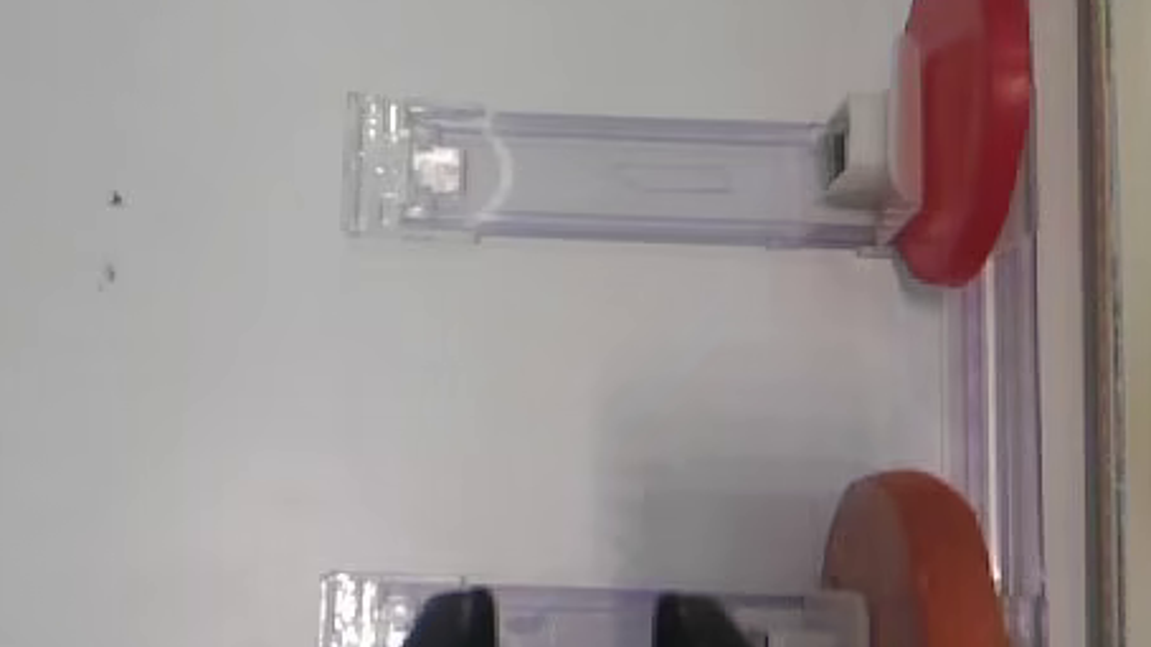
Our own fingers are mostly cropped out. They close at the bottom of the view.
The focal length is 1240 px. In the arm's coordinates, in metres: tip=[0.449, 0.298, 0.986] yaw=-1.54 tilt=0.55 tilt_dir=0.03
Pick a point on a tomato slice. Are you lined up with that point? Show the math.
Tomato slice: at (967, 107)
Going straight down, the gripper lands at: (562, 602)
Gap right in the image ~ 0.090 m
Gap up in the image ~ 0.110 m
Image right, in the arm's axes = (cos(yaw), sin(yaw)) = (cos(-1.54), sin(-1.54)) = (0.031, -1.000)
Image up, in the arm's axes = (-sin(yaw), cos(yaw)) = (1.000, 0.031)
Move = gap right * image right + gap up * image up = 0.090 * (0.031, -1.000) + 0.110 * (1.000, 0.031) = (0.113, -0.087) m
Target = tip + move = (0.449, 0.298) + (0.113, -0.087) = (0.562, 0.211) m
Distance to move = sqrt(0.113**2 + (-0.087)**2) = 0.143 m
Lined up (within 0.02 m)? 0.143 >= 0.02, so no
